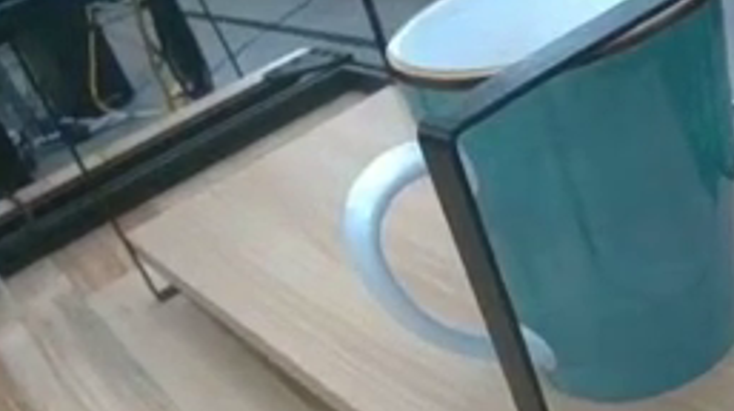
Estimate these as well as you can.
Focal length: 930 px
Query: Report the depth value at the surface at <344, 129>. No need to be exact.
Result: Roughly 59cm
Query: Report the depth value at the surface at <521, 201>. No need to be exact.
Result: Roughly 26cm
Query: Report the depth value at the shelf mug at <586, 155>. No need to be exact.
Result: Roughly 24cm
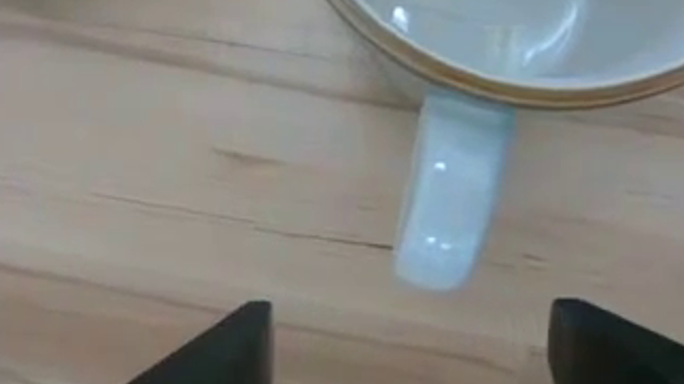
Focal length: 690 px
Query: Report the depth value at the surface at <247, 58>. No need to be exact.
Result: Roughly 23cm
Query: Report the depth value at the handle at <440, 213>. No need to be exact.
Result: Roughly 13cm
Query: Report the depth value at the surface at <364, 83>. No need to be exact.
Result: Roughly 23cm
